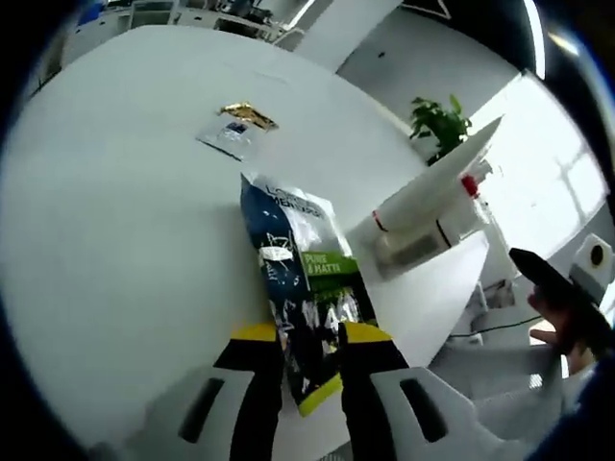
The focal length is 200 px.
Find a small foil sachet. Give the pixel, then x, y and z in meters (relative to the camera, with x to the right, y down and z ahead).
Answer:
(235,128), at (-0.086, -0.116, 0.199)

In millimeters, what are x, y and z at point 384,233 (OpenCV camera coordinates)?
(72, 4, 192)

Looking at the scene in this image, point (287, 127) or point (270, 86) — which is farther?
point (270, 86)

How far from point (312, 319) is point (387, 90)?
3175 mm

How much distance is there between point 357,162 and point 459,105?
0.877m

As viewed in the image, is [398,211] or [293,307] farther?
[398,211]

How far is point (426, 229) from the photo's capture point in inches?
6.40

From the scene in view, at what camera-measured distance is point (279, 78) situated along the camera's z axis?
0.371 metres

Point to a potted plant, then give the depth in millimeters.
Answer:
[437, 120], 669 millimeters

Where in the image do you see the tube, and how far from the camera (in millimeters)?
[432,187], 145 millimeters

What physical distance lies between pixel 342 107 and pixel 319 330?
1.795 ft

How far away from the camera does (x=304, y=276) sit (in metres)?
0.128

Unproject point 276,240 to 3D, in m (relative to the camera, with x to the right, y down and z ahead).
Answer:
(-0.021, 0.006, 0.122)

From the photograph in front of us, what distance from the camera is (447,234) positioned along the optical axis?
148 mm

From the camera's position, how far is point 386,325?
175mm

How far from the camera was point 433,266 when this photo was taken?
0.297 metres

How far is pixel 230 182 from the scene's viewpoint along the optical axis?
16.0cm

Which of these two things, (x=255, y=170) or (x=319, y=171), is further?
(x=319, y=171)

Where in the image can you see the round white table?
[115,221]

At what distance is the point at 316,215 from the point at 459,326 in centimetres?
142.2

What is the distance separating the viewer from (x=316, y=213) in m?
0.173
